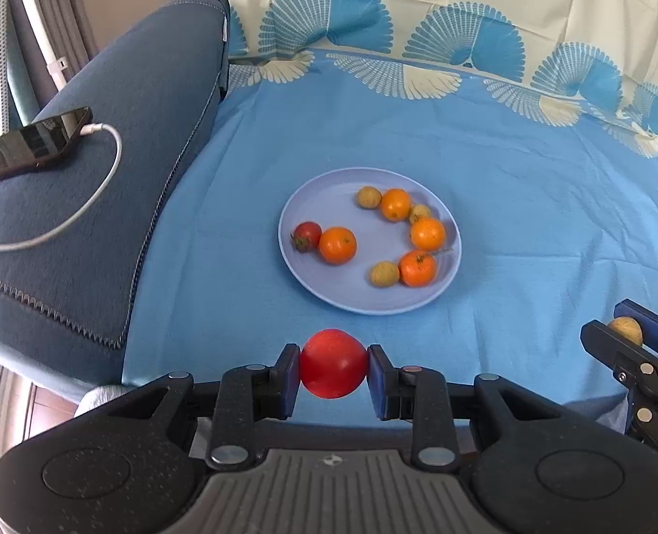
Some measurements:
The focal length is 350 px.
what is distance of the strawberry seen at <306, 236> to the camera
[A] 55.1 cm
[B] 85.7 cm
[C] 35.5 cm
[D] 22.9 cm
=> C
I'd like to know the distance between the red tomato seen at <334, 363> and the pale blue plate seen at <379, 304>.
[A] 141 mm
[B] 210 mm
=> B
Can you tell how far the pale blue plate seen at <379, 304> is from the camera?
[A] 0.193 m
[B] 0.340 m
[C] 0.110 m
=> B
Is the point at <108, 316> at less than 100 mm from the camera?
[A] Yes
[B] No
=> B
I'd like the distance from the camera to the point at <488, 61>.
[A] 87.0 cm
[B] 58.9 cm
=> B
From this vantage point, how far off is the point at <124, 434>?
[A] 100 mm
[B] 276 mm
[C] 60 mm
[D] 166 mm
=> C
